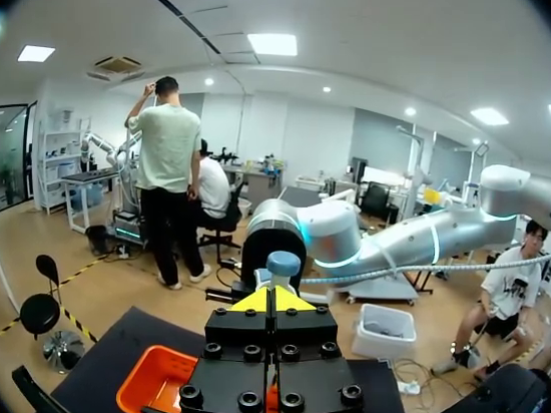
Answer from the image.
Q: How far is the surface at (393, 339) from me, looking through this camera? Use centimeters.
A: 95.8 cm
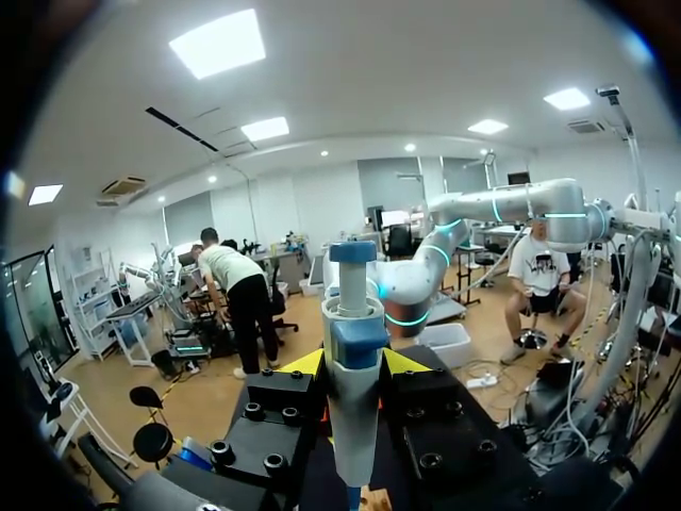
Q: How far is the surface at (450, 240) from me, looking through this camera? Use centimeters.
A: 62.4 cm
